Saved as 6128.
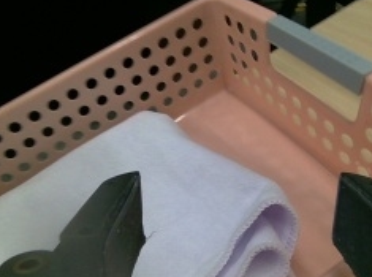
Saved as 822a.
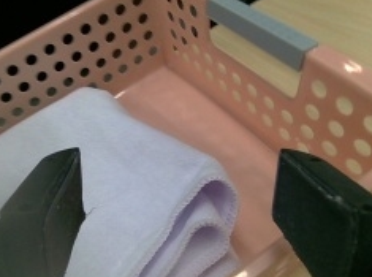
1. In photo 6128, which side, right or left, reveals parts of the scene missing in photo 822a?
Left.
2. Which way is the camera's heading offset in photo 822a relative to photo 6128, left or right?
Right.
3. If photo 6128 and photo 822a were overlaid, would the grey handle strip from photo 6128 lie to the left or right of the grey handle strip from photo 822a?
Right.
